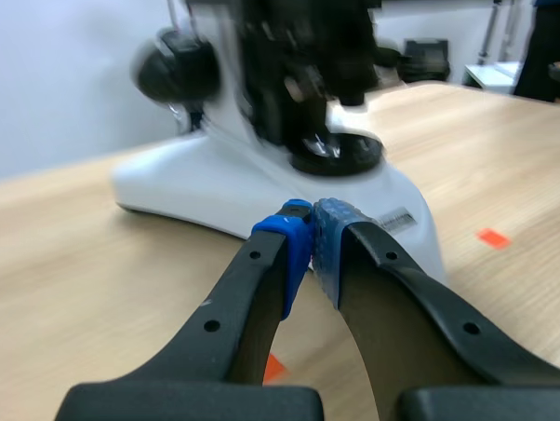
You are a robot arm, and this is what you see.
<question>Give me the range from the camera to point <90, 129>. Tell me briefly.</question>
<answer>120.1 cm or so.</answer>
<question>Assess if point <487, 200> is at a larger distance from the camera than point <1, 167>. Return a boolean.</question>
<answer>false</answer>
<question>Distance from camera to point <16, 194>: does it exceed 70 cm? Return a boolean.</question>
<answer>false</answer>
